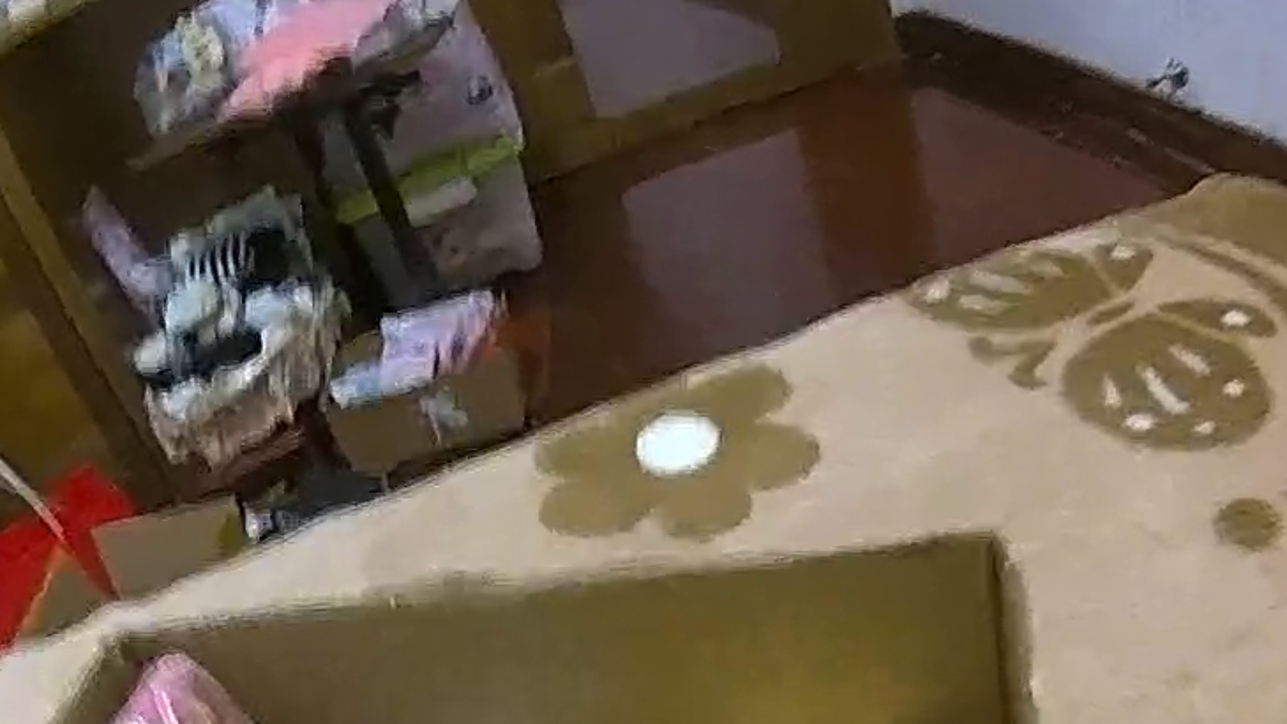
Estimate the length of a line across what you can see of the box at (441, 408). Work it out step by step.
Real size ≈ 23.8 cm
Edges: (337, 444), (521, 381)
Size in pixels = √((521 − 337)² + (444 − 381)²) = 194 px
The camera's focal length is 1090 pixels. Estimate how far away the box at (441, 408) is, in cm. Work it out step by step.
Distance from the camera = focal length × real size ÷ size in pixels = 1090 × 23.8 ÷ 194 = 133.7 cm
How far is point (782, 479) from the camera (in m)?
0.419
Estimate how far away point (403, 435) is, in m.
1.317
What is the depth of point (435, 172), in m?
1.529
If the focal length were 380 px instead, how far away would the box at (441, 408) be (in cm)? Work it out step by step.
Distance from the camera = focal length × real size ÷ size in pixels = 380 × 23.8 ÷ 194 = 46.6 cm
